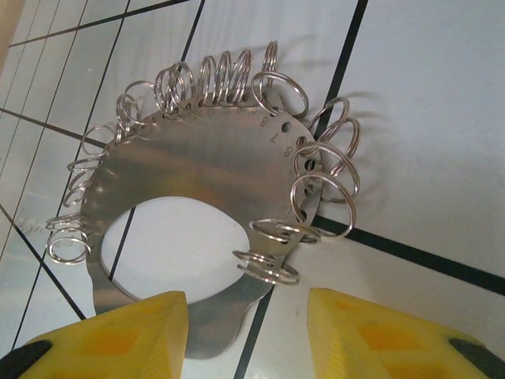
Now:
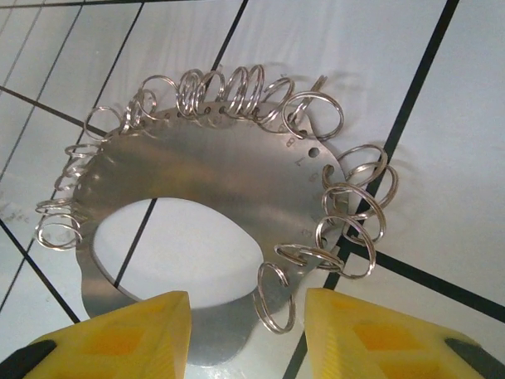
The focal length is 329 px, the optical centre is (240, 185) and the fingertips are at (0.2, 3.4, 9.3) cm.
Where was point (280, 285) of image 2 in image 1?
[267, 267]
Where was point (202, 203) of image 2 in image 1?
[190, 197]
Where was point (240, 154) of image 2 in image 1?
[219, 142]
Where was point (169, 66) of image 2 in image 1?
[151, 71]
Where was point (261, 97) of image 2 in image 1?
[231, 82]
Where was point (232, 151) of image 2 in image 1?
[213, 141]
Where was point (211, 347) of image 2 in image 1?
[207, 338]
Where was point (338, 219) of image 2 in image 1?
[315, 186]
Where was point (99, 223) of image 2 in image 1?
[104, 233]
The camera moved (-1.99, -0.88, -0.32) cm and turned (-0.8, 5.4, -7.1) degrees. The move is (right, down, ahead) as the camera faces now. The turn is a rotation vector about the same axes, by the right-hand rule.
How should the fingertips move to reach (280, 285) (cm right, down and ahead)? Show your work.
Same point in image 1: (267, 267)
Lens distortion: small
Without the rotation = (267, 267) rotated by (0.8, -5.4, 7.1) degrees = (226, 263)
Shift in x = 226 − 280 = -54 px
Pixels from centre = 226 − 240 = -14 px
Depth = (focal length × move right − pixels from centre × move ahead) / shift = (329 × (-1.99) − (-14) × (-0.32)) / (-54) = (-654.71 − 4.48) / (-54) = -659.19 / (-54) = 12.2 cm
Right of the camera = (x − centre x) × depth / focal length = (280 − 240) × 12.2 / 329 = 1.5 cm
Down from the camera = (y − centre y) × depth / focal length = (285 − 185) × 12.2 / 329 = 3.7 cm
Offset = (right, down, depth) − fingertips = (1.5, 3.7, 12.2) − (0.2, 3.4, 9.3) = (1.3, 0.3, 2.9) cm
Is that point where the fingertips would close? no
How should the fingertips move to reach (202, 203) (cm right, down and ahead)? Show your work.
Same point in image 1: (190, 197)
Lens distortion: small
Without the rotation = (190, 197) rotated by (0.8, -5.4, 7.1) degrees = (157, 184)
Shift in x = 157 − 202 = -45 px
Pixels from centre = 157 − 240 = -83 px
Depth = (focal length × move right − pixels from centre × move ahead) / shift = (329 × (-1.99) − (-83) × (-0.32)) / (-45) = (-654.71 − 26.56) / (-45) = -681.27 / (-45) = 15.1 cm
Right of the camera = (x − centre x) × depth / focal length = (202 − 240) × 15.1 / 329 = -1.7 cm
Down from the camera = (y − centre y) × depth / focal length = (203 − 185) × 15.1 / 329 = 0.8 cm
Offset = (right, down, depth) − fingertips = (-1.7, 0.8, 15.1) − (0.2, 3.4, 9.3) = (-1.9, -2.6, 5.8) cm
Is that point where the fingertips would close? no
